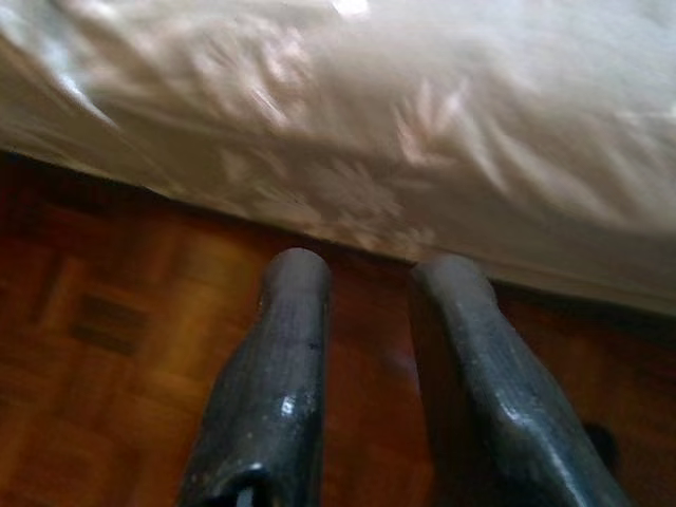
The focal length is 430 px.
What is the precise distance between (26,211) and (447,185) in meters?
0.93

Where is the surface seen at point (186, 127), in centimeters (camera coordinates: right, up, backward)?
(-11.4, 9.4, -31.4)

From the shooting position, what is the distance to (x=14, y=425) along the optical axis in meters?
0.83

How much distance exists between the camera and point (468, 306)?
7.3cm

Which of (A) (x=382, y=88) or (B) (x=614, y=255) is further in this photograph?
(B) (x=614, y=255)

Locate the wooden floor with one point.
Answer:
(95,349)

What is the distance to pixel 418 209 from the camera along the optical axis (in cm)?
34.2

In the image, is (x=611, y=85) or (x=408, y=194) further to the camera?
(x=408, y=194)

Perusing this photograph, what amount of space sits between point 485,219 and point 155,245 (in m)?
0.73

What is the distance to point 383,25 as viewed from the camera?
10.24 inches

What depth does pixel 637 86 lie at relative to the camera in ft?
0.83

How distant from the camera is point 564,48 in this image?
0.837ft

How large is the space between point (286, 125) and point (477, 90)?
0.12m

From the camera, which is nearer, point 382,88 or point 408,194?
point 382,88

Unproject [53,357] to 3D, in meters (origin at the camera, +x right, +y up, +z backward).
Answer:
(-0.575, -0.209, -0.848)

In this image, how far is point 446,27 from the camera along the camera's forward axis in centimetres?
25.9

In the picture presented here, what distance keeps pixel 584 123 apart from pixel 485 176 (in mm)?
65

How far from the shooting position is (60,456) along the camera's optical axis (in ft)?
2.70
